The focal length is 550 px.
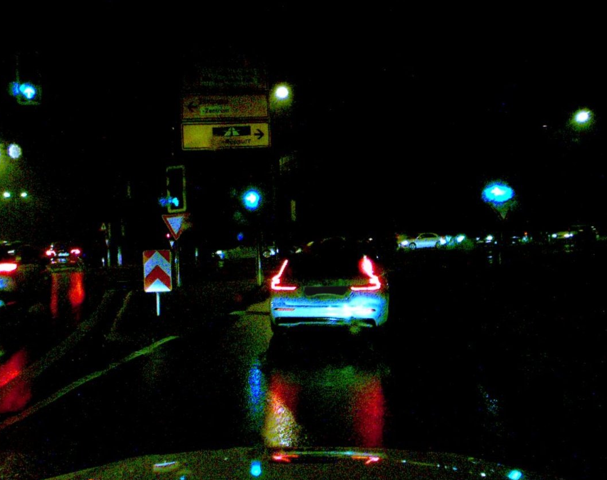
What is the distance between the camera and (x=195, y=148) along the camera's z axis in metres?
15.3

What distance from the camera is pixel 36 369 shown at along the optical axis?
658cm

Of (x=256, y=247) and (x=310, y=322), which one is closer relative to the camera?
(x=310, y=322)

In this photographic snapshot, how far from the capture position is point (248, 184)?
37.7 metres

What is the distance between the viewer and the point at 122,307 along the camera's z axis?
12208mm

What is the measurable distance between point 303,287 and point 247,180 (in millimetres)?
30607

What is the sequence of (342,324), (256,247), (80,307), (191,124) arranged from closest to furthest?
(342,324), (80,307), (191,124), (256,247)

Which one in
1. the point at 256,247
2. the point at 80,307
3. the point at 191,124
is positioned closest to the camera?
the point at 80,307

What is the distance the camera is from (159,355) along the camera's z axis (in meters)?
7.21

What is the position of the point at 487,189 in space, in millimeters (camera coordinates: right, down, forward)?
(5799, -1588, 17766)

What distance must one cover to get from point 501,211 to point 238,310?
10.0 meters

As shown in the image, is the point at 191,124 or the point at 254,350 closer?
the point at 254,350

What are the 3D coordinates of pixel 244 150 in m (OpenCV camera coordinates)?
(-1.95, -2.89, 17.89)

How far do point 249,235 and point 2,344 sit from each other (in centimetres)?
4212

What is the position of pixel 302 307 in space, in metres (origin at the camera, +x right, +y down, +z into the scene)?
(-0.03, 0.94, 7.82)

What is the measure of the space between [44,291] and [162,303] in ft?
9.26

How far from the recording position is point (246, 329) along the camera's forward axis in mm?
9185

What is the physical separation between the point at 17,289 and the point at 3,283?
26 cm

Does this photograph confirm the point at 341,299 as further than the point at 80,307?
No

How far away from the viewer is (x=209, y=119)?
15.4 m

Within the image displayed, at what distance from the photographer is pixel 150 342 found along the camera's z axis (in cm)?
821

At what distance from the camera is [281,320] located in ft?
25.8

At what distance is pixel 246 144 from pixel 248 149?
213cm
